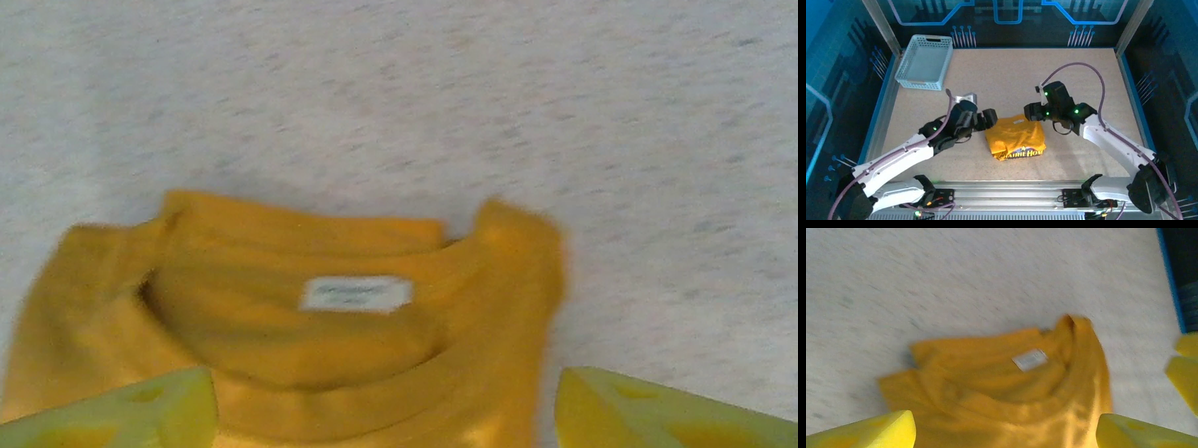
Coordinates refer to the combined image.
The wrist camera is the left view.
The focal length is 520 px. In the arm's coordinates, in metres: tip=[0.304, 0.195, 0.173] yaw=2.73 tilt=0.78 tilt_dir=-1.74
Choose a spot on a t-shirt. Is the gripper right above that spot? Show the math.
T-shirt: pixel (349, 415)
Spot straight below the gripper: (446, 377)
Error right in the image ≈ -0.036 m
Error up in the image ≈ -0.013 m
Image right, in the arm's axes = (cos(yaw), sin(yaw)) = (cos(2.73), sin(2.73)) = (-0.916, 0.400)
Image up, in the arm's axes = (-sin(yaw), cos(yaw)) = (-0.400, -0.916)
Move = error right × image right + error up × image up = -0.036 × (-0.916, 0.400) + (-0.013) × (-0.400, -0.916) = (0.038, -0.002) m
New position = tip + move = (0.304, 0.195) + (0.038, -0.002) = (0.342, 0.193) m
Length of the move = √(0.038² + (-0.002)²) = 0.038 m
Lined up (within 0.02 m)? 0.038 ≥ 0.02, so no
